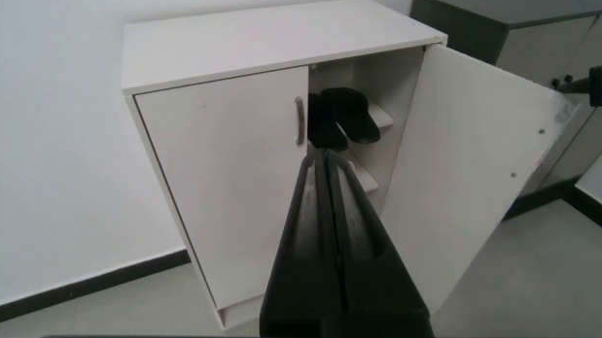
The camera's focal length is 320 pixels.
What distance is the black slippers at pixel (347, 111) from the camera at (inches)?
27.9 in
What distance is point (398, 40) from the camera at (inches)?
19.7 in
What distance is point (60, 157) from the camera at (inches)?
27.4 in
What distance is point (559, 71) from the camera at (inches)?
28.9 in
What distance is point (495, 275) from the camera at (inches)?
43.4 in
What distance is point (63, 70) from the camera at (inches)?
23.6 in
